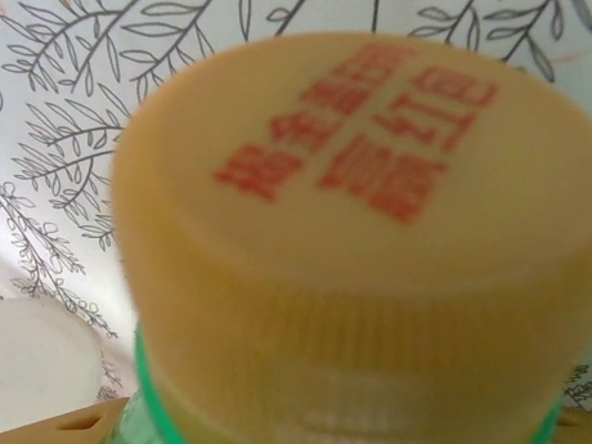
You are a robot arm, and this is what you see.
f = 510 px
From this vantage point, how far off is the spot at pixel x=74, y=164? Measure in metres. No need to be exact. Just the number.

0.10

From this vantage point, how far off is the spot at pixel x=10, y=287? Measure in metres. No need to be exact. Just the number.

0.15

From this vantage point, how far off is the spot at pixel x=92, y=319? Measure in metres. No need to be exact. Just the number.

0.14

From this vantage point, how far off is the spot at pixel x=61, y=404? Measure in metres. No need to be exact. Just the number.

0.13

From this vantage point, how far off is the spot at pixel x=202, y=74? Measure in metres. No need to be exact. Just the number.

0.07

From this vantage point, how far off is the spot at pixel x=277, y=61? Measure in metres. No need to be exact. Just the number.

0.06

